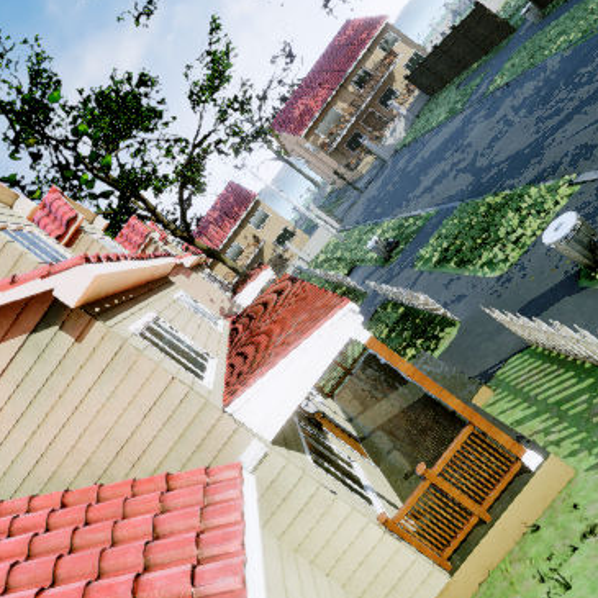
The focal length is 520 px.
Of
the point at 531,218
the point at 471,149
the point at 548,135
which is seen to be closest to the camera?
the point at 531,218

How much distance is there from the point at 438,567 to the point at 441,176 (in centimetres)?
1895

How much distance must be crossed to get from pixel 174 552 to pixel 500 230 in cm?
1190

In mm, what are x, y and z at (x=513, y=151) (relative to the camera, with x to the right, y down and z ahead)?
(6540, -4664, 17512)

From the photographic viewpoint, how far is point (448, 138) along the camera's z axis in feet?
89.2

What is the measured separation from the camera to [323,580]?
6599mm

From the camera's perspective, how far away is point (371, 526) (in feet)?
22.4

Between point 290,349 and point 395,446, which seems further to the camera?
point 395,446

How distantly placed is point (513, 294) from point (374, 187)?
2731 cm

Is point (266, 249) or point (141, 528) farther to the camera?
point (266, 249)

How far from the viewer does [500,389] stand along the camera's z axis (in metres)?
9.58

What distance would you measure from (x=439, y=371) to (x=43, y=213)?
9.52 metres

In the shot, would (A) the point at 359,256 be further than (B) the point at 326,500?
Yes

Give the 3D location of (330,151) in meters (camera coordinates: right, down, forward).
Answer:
(2.55, -13.71, 49.00)

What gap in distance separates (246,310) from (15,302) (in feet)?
26.1

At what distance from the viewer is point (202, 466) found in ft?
21.3

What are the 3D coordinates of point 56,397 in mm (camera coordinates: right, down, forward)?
(-3032, 1220, 6178)

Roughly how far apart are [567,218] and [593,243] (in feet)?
1.88

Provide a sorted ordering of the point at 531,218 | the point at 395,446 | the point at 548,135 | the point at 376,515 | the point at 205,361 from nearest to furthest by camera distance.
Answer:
the point at 376,515
the point at 205,361
the point at 395,446
the point at 531,218
the point at 548,135

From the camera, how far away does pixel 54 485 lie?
628cm

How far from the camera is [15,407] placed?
613cm

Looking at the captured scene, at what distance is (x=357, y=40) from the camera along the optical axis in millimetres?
50505

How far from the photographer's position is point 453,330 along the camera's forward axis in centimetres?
1262
